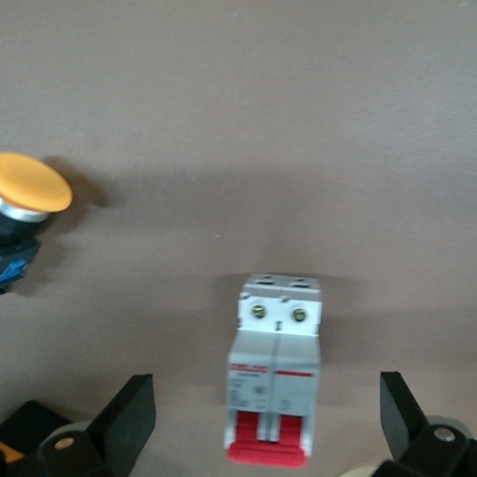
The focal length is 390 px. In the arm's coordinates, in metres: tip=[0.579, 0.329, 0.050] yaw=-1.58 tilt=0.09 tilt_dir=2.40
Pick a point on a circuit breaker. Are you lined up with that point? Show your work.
Circuit breaker: at (272, 384)
Where the gripper would land: (267, 380)
Gap right in the picture ≈ 0.004 m
Gap up in the picture ≈ 0.005 m
Picture right, in the arm's axes = (cos(yaw), sin(yaw)) = (cos(-1.58), sin(-1.58)) = (-0.009, -1.000)
Picture up, in the arm's axes = (-sin(yaw), cos(yaw)) = (1.000, -0.009)
Move = gap right · picture right + gap up · picture up = 0.004 · (-0.009, -1.000) + 0.005 · (1.000, -0.009) = (0.005, -0.004) m
New position = tip + move = (0.579, 0.329) + (0.005, -0.004) = (0.584, 0.325) m
Length of the move = √(0.005² + (-0.004)²) = 0.006 m
Lined up (within 0.02 m)? 0.006 < 0.02, so yes
